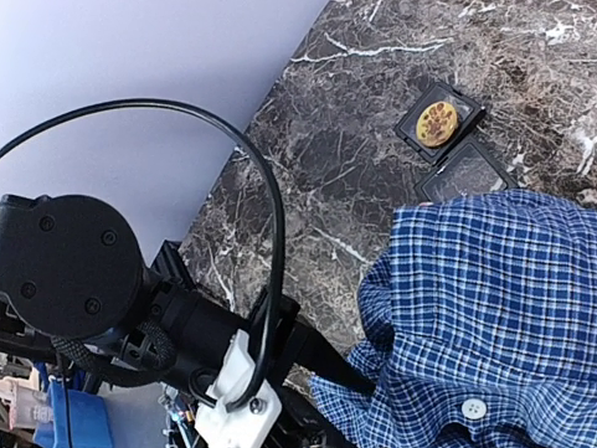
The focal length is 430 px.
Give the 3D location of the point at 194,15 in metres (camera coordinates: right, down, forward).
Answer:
(-0.152, -0.302, 0.554)

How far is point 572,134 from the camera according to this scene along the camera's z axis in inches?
10.60

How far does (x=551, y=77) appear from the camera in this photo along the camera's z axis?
0.969 ft

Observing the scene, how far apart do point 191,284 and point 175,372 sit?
40.0 cm

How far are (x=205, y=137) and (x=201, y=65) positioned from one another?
0.113m

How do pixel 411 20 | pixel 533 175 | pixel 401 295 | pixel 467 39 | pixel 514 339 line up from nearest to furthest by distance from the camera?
pixel 514 339
pixel 401 295
pixel 533 175
pixel 467 39
pixel 411 20

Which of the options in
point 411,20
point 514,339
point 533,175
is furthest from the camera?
point 411,20

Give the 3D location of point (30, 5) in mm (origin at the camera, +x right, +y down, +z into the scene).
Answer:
(-363, -299, 447)

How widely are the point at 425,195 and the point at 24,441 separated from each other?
3.138 meters

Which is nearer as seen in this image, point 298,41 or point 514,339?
point 514,339

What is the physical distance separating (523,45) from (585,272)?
10.82 inches

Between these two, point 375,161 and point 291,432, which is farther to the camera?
point 375,161

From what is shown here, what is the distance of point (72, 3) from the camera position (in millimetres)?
473

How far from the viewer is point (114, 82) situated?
1.799ft

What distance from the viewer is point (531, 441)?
17.7 centimetres

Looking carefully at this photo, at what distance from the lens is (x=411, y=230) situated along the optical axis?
16.7 centimetres

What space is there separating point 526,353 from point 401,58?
1.249ft

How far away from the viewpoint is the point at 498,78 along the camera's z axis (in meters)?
0.336

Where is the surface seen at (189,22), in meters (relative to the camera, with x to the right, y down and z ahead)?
(-0.158, -0.290, 0.555)

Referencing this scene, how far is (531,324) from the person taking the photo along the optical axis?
5.52 inches

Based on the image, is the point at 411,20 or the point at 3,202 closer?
the point at 3,202

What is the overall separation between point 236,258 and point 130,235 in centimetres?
38.7

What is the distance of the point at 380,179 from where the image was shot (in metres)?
0.403
